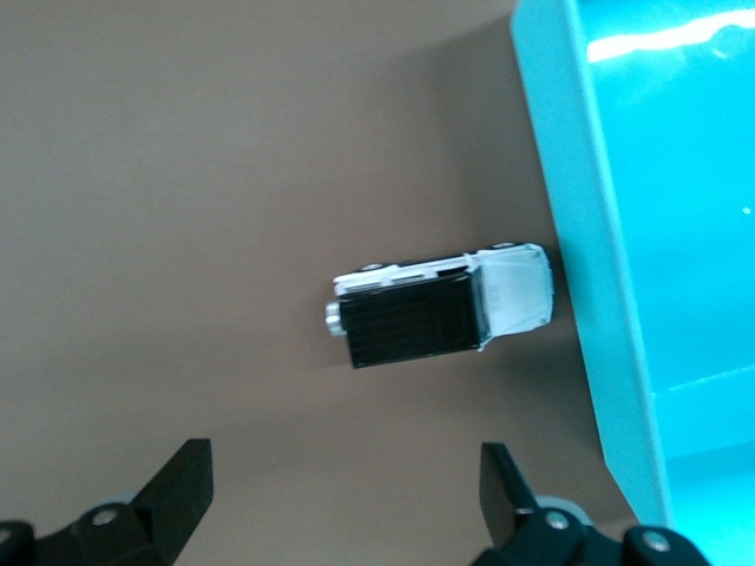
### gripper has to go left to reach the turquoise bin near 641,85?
No.

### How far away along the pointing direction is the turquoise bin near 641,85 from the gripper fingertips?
0.111 metres from the fingertips.

